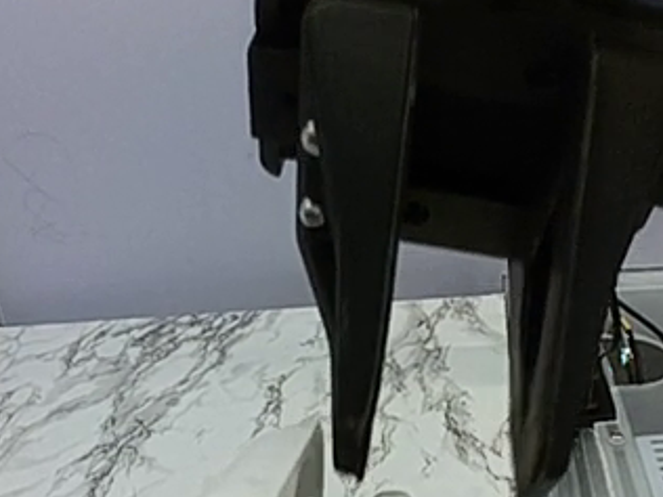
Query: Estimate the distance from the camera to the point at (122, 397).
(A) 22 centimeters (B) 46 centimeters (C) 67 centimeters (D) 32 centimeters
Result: (C) 67 centimeters
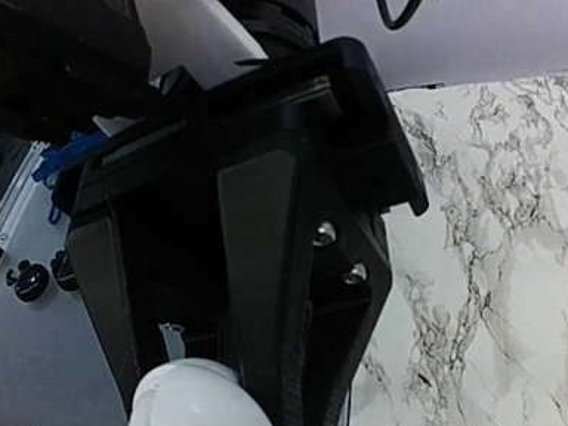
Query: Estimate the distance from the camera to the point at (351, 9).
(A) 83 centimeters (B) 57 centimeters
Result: (B) 57 centimeters
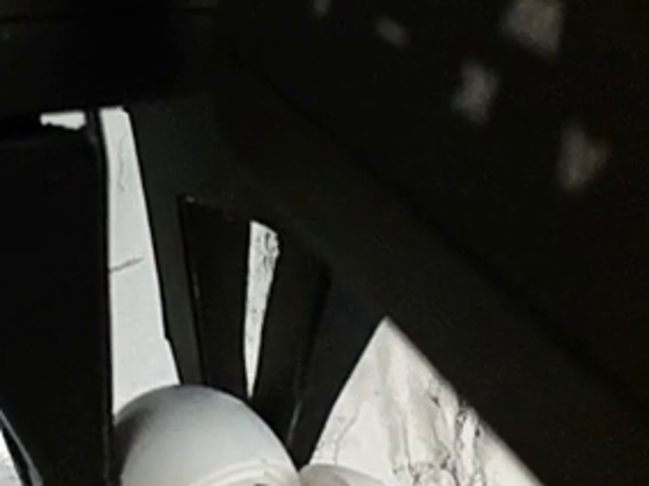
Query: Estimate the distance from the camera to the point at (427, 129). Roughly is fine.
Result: 3 centimeters
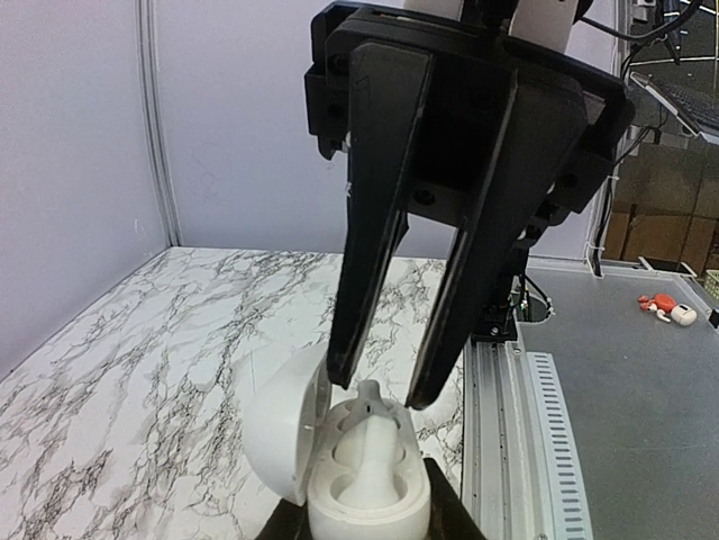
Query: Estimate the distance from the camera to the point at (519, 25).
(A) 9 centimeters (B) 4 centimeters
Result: (A) 9 centimeters
